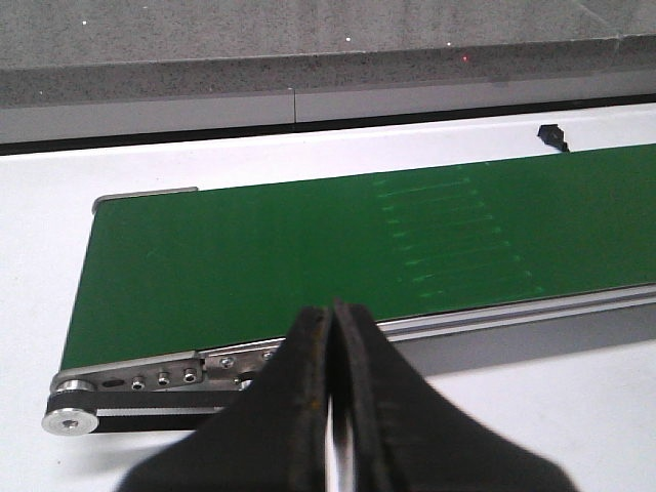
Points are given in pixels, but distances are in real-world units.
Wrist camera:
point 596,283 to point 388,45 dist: 0.331m
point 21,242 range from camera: 0.451m
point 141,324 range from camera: 0.309m
